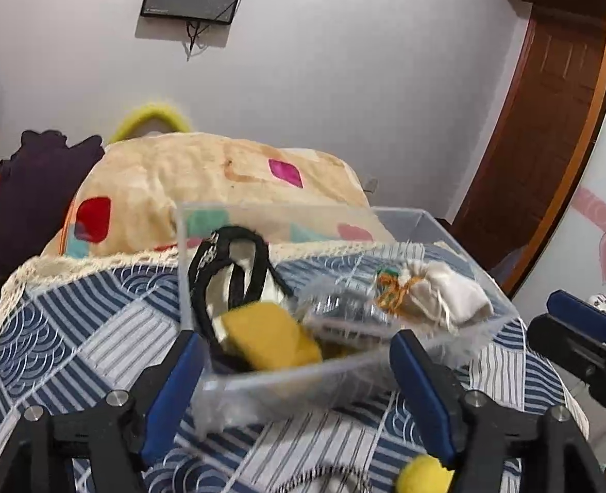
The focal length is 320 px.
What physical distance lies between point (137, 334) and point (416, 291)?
211 millimetres

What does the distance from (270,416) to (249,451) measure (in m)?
0.027

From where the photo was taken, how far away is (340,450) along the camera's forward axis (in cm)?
17.7

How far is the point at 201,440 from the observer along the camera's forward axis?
0.164 metres

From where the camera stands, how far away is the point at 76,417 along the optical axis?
0.058m

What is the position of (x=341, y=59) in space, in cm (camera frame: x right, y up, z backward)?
(19.7, 93.9, -138.3)

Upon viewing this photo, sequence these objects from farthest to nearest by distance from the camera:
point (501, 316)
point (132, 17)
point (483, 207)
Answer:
1. point (483, 207)
2. point (132, 17)
3. point (501, 316)

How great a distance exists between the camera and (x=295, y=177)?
0.765 meters

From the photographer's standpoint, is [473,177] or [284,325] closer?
[284,325]

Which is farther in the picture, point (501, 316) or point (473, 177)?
point (473, 177)

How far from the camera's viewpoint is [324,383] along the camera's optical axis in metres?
0.166

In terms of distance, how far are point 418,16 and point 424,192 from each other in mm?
1218

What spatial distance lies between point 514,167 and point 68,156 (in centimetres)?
234.4

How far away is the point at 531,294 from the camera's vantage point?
1.130 metres

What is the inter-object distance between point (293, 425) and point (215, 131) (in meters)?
1.442

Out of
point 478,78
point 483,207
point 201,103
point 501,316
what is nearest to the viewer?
point 501,316

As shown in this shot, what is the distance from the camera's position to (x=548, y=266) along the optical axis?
1061mm

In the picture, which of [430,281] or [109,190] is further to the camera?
[109,190]

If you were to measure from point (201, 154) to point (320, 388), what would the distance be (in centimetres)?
62.5

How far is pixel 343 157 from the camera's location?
1741mm

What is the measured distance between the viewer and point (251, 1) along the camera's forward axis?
107.2 cm

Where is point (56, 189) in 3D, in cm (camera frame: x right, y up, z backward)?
(-48.2, 11.5, -47.7)

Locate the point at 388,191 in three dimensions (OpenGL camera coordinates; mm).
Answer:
(559, 365, -2009)
